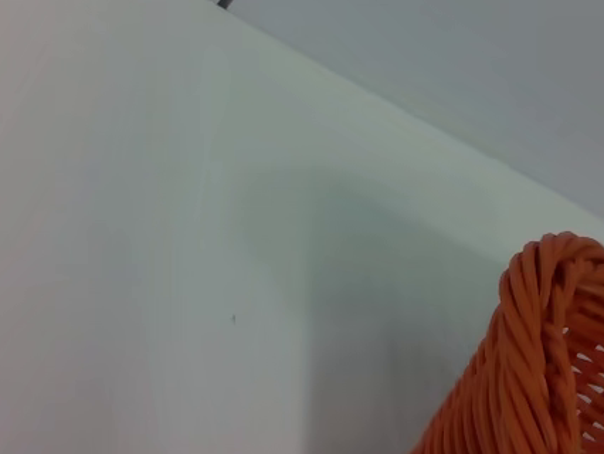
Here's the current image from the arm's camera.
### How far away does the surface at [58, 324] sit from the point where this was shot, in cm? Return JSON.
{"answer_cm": 22.9}

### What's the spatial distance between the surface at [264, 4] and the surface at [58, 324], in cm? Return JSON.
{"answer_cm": 16.8}

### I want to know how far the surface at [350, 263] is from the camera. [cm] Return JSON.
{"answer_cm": 31.5}

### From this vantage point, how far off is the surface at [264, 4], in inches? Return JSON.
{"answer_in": 13.5}

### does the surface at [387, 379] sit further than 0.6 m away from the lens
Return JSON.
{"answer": false}

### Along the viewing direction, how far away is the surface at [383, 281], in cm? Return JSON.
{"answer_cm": 32.1}

